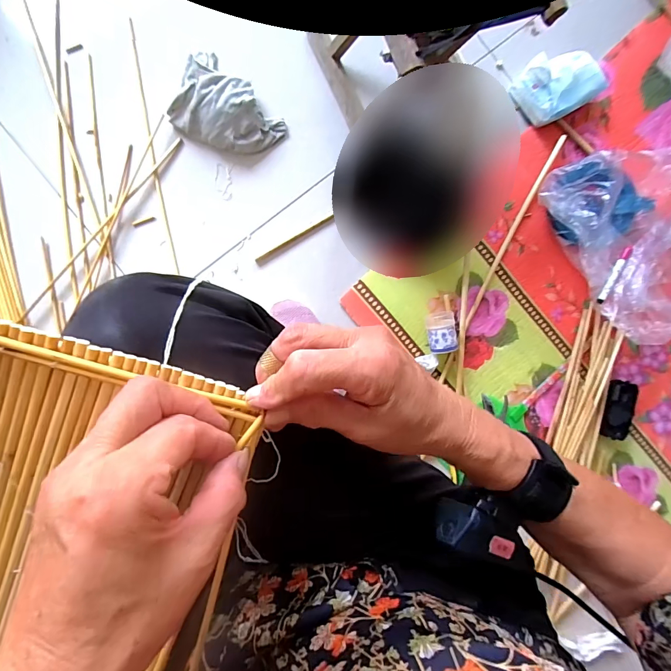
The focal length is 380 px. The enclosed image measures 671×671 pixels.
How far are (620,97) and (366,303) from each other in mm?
653

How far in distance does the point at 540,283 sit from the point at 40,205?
0.926m

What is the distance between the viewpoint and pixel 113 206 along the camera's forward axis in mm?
684

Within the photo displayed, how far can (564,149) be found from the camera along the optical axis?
2.410 ft

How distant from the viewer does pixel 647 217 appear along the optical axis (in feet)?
2.189

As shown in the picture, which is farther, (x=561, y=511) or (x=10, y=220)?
(x=10, y=220)

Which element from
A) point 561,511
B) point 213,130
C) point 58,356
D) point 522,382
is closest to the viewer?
point 58,356

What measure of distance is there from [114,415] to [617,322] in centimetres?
80.8

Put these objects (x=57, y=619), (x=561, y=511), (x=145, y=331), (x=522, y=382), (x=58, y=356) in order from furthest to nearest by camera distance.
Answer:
(x=522, y=382) > (x=561, y=511) > (x=145, y=331) > (x=58, y=356) > (x=57, y=619)

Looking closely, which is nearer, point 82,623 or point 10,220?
point 82,623

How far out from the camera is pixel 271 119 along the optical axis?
0.684 metres

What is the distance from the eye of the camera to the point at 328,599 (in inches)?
10.32

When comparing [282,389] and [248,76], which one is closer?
[282,389]

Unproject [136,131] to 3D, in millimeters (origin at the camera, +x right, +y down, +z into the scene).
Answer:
(-353, -362, 682)

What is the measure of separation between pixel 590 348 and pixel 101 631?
837mm

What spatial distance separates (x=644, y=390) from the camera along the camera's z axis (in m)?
0.786

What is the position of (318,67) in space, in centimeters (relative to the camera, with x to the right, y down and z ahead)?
(-3.2, -49.1, 70.4)

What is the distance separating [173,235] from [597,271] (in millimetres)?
767

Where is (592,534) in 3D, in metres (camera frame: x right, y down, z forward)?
(0.173, 0.134, 0.258)

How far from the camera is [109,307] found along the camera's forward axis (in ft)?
0.771

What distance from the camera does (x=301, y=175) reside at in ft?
2.315

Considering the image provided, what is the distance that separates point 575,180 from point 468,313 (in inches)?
11.15

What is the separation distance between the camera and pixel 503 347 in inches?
29.05
